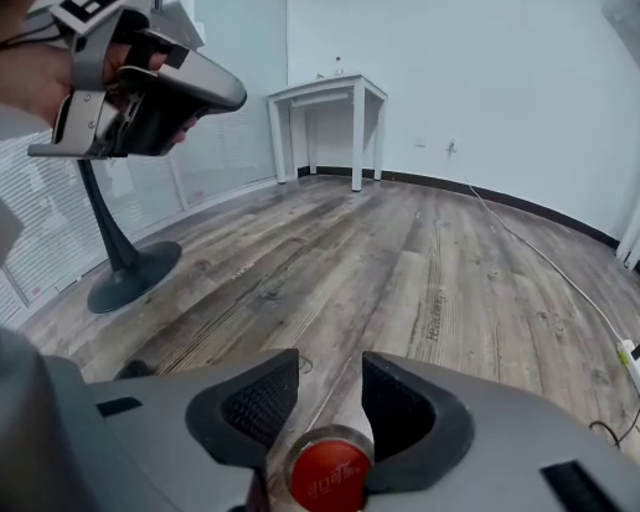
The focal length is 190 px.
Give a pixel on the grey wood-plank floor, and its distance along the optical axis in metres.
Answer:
(428, 258), 0.547 metres

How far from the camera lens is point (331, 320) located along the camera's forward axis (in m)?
0.375

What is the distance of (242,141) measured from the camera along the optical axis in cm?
124.3

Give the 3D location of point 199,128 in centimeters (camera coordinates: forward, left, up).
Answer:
(93.7, 76.7, 79.8)

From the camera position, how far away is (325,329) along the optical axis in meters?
0.357

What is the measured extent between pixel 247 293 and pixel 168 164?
3.299 feet

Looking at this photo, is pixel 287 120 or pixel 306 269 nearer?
pixel 306 269

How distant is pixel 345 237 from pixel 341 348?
0.440 m

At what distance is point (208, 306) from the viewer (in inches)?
16.13

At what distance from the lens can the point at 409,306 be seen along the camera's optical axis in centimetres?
39.2

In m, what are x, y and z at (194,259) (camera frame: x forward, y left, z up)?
(0.590, 0.439, -0.012)

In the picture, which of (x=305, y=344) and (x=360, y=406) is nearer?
(x=360, y=406)

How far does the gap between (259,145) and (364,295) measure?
151.5 centimetres

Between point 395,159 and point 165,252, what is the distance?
5.823ft

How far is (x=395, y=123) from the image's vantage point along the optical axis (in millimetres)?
1340

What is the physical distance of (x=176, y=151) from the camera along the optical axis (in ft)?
2.864

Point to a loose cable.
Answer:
(556,268)

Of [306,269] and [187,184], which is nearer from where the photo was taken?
[306,269]

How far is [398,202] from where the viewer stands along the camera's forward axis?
103.5cm
